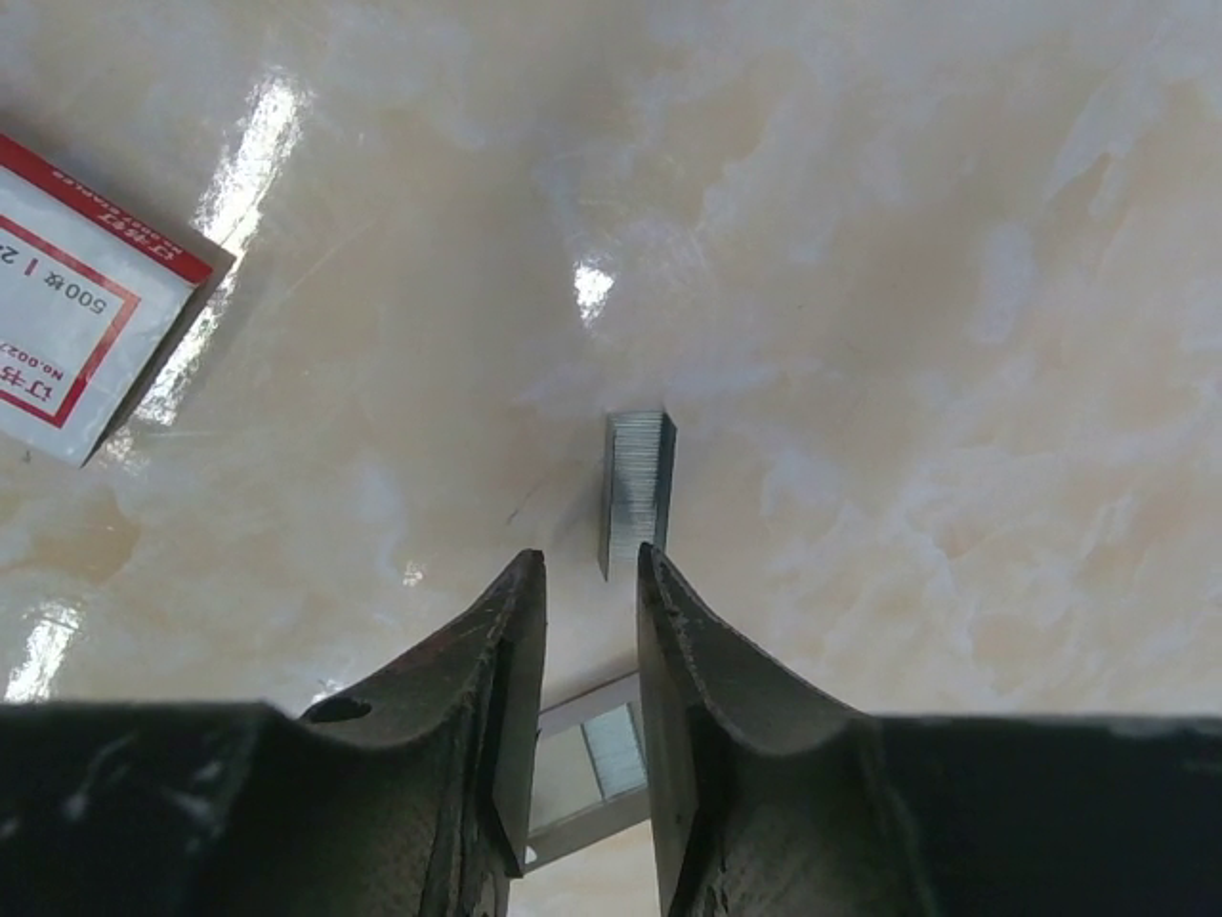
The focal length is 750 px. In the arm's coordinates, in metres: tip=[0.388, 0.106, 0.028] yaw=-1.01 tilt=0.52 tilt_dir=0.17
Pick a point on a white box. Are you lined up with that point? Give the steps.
White box: at (96, 285)
Spot straight below the gripper: (580, 537)
Gap right in the image ≈ -0.076 m
Gap up in the image ≈ 0.058 m
Image right, in the arm's axes = (cos(yaw), sin(yaw)) = (cos(-1.01), sin(-1.01)) = (0.532, -0.847)
Image up, in the arm's axes = (-sin(yaw), cos(yaw)) = (0.847, 0.532)
Move = gap right · image right + gap up · image up = -0.076 · (0.532, -0.847) + 0.058 · (0.847, 0.532) = (0.009, 0.095) m
New position = tip + move = (0.388, 0.106) + (0.009, 0.095) = (0.397, 0.201) m
Length of the move = √(0.009² + 0.095²) = 0.095 m
Lined up (within 0.02 m)? 0.095 ≥ 0.02, so no
